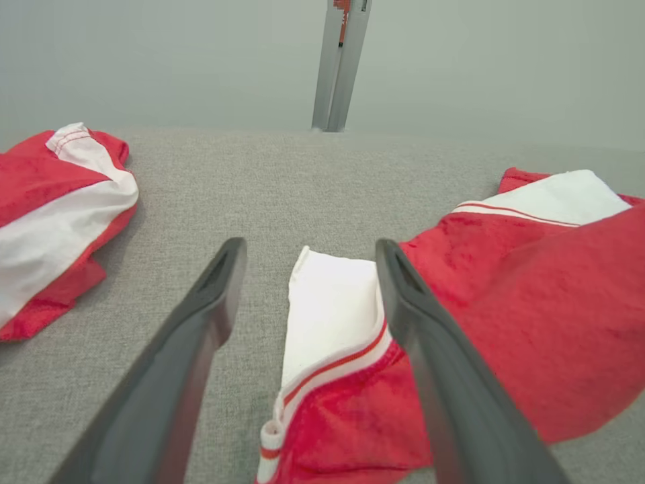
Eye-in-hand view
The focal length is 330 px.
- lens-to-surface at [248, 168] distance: 303 millimeters.
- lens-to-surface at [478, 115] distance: 769 millimeters.
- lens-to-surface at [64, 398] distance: 144 millimeters.
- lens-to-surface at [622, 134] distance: 904 millimeters.
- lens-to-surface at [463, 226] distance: 249 millimeters.
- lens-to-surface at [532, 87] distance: 746 millimeters.
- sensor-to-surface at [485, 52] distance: 668 millimeters.
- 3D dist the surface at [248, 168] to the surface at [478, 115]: 673 millimeters.
